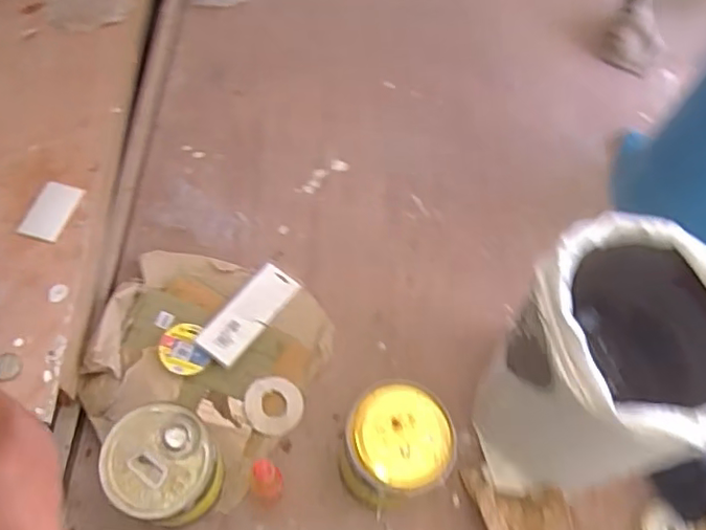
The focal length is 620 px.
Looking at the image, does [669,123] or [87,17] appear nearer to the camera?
[87,17]

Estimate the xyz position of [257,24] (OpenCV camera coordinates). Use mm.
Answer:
(-218, -549, 1413)

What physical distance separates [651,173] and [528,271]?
0.405 meters

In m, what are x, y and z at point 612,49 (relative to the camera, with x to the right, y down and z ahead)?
(0.636, -0.528, 1.555)

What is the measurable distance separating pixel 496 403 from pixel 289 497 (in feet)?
1.259

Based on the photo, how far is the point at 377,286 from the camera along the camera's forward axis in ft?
4.079

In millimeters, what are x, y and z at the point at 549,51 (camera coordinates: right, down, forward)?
(477, -517, 1531)

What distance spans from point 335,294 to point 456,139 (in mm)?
460

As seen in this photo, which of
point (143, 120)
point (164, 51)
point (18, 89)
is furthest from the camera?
point (164, 51)

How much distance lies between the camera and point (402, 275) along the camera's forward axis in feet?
4.124

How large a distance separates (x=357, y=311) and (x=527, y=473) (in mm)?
420

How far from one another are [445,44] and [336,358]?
0.799 meters

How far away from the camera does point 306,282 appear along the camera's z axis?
123.4 centimetres

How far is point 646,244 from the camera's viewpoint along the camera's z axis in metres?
0.890

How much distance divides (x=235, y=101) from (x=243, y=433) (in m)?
0.701

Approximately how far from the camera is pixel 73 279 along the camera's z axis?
983mm

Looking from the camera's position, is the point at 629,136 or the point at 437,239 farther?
the point at 629,136

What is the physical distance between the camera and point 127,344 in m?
1.066

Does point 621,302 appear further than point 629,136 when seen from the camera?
No

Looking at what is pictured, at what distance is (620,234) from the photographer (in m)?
0.892

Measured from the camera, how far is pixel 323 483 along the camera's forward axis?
1063 millimetres

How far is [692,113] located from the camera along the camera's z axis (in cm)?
124.5

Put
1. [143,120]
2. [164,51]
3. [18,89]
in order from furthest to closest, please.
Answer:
[164,51], [143,120], [18,89]
